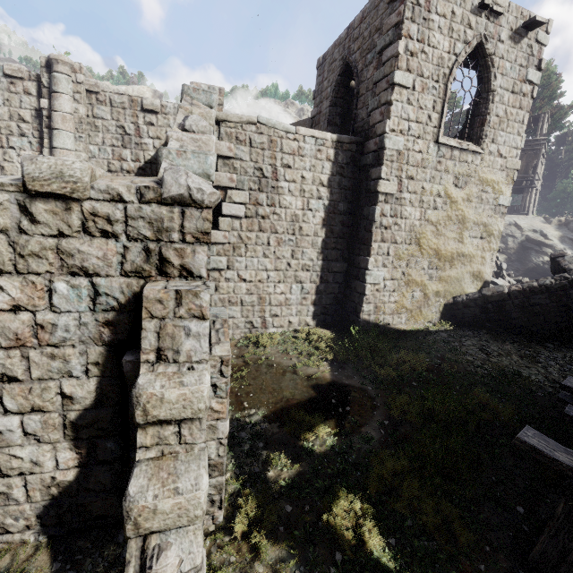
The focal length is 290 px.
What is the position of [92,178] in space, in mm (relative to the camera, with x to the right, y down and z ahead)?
(-2371, -1319, 3504)

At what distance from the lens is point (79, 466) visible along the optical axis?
4148mm

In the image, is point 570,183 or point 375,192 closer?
point 375,192

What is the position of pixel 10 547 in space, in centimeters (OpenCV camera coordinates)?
(-401, 379, 416)

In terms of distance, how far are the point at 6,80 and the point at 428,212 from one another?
50.7ft

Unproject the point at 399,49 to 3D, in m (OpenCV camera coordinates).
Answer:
(3.24, -6.77, 8.20)

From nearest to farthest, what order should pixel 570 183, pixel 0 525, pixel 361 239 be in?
pixel 0 525 → pixel 361 239 → pixel 570 183

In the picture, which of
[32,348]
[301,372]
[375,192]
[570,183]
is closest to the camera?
[32,348]

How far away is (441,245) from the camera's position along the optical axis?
10297 mm

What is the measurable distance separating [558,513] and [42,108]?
55.3 feet

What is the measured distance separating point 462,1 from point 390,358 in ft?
35.6

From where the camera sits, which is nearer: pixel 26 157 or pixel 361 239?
pixel 26 157

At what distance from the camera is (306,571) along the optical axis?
404cm

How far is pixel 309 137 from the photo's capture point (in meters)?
9.16

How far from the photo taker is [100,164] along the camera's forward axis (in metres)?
11.3

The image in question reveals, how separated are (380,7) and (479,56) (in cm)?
359

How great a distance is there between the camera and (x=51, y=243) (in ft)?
11.4

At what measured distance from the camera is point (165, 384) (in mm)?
3166

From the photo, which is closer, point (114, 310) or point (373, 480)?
point (114, 310)

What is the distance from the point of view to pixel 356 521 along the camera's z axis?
15.0 ft

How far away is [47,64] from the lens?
33.0 feet

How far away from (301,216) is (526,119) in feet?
29.6

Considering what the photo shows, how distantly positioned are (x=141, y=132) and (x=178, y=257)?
10.4m
